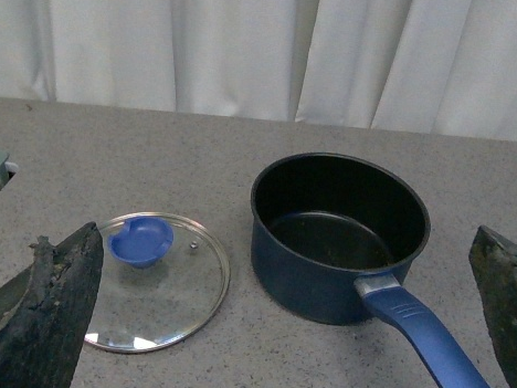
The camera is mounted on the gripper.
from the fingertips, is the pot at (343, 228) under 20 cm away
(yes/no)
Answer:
No
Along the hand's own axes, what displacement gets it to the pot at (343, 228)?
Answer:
Right by 10.7 cm, down by 25.9 cm, forward by 32.4 cm
